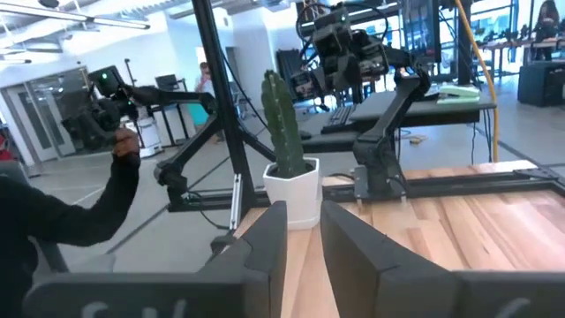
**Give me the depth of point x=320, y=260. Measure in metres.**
0.560m

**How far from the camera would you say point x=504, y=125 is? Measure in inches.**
140.8in

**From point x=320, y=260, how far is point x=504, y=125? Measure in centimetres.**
413.0cm

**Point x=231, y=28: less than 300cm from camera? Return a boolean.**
False

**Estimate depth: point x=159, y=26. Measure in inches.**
198.1in

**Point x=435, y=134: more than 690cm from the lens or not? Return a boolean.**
False

